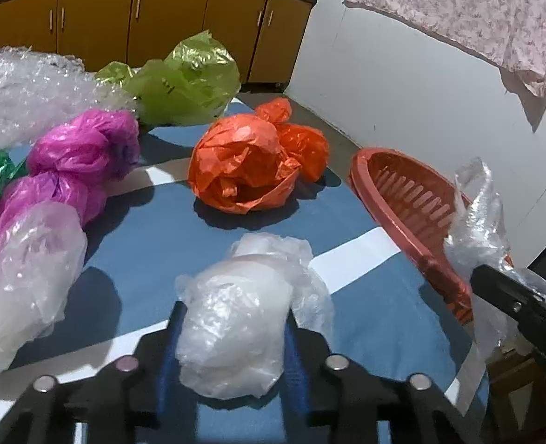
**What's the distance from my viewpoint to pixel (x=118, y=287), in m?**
0.136

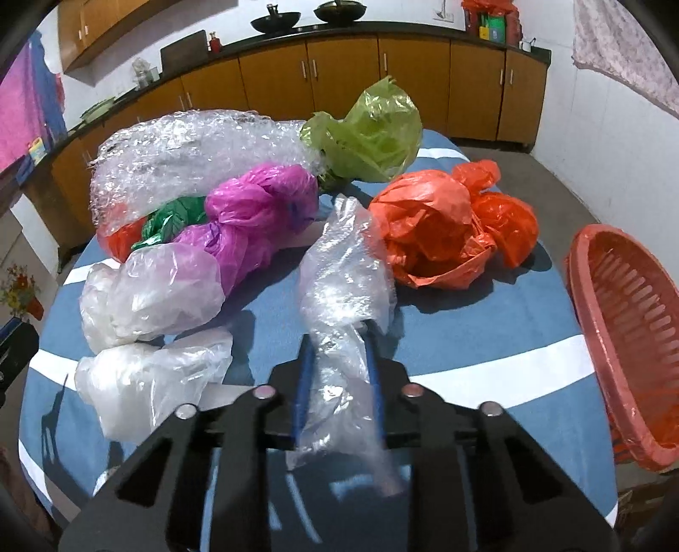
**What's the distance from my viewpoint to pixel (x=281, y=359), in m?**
0.136

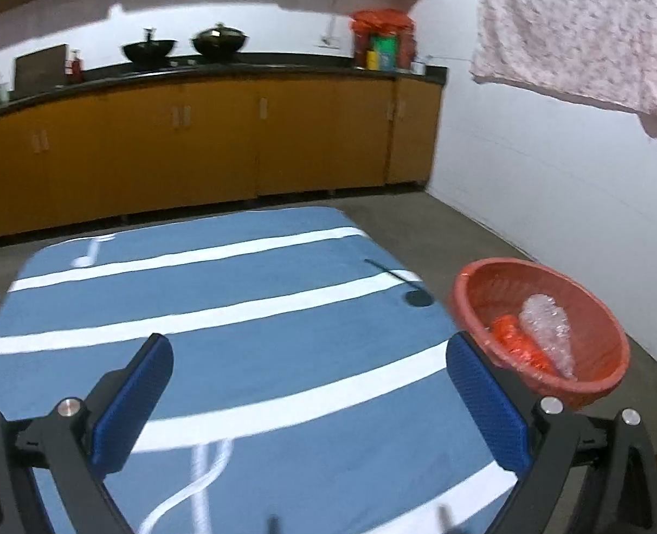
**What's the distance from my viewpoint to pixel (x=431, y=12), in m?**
1.676

